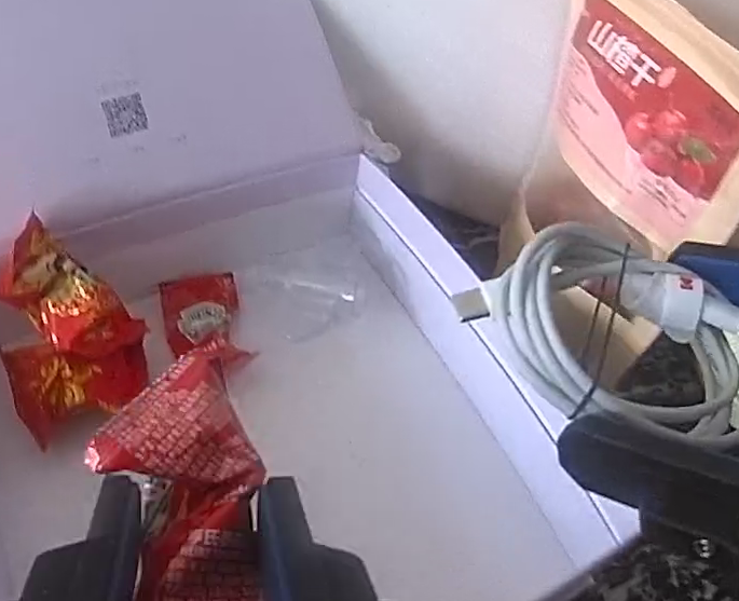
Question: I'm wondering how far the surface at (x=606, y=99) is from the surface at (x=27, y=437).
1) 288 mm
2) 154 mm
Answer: 1

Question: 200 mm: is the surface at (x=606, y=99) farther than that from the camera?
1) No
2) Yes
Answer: 2

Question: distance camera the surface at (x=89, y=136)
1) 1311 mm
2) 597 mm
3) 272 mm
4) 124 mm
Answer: 3

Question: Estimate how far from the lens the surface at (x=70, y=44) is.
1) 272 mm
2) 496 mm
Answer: 1

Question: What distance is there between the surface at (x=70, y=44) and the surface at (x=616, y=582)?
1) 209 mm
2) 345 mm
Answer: 2

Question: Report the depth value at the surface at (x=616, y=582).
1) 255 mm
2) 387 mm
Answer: 1

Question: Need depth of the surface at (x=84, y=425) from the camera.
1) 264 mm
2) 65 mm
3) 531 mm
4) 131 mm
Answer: 1

